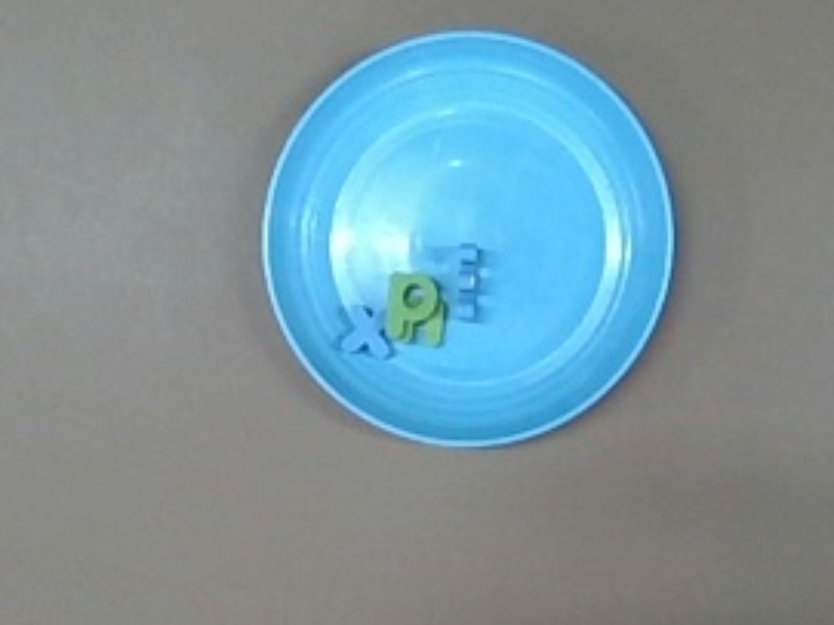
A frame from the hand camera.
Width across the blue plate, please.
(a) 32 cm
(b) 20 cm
b
